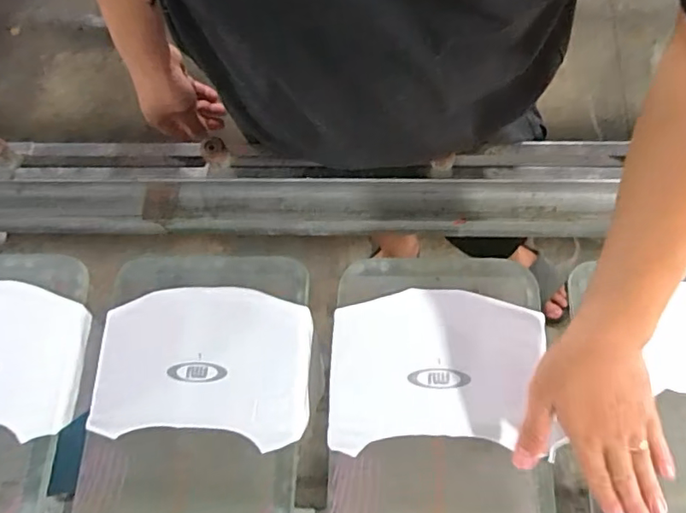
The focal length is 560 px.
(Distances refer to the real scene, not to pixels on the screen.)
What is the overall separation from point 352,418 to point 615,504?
9.24 inches

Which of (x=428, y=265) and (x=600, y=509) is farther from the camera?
(x=428, y=265)

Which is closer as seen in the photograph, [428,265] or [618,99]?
[428,265]

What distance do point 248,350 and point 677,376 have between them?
398mm

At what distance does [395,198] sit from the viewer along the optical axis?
1.921 ft

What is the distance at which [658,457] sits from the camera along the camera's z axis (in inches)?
18.15

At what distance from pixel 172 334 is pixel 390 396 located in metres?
0.226

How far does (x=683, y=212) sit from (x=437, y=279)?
0.247 metres

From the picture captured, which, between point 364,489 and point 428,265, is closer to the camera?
point 364,489

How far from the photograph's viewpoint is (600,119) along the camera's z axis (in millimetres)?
1450

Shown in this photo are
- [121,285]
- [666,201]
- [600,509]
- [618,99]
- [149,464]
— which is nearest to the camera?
[666,201]

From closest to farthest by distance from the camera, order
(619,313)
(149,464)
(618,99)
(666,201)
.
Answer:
(666,201) → (619,313) → (149,464) → (618,99)

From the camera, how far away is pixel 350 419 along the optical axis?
527mm

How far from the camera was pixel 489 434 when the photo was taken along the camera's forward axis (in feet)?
1.646

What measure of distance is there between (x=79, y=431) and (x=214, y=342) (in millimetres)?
151

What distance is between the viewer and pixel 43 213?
2.103 feet

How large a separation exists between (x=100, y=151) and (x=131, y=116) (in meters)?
1.228

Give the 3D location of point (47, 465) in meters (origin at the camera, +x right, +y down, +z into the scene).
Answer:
(-0.273, 0.193, 0.548)

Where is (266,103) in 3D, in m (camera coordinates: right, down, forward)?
(-0.054, -0.110, 0.398)

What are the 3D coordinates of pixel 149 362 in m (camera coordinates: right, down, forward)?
(-0.189, 0.103, 0.569)

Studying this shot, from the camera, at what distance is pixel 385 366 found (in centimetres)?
53.6

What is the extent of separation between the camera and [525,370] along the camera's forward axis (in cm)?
51.2

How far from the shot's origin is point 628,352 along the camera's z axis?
1.337ft
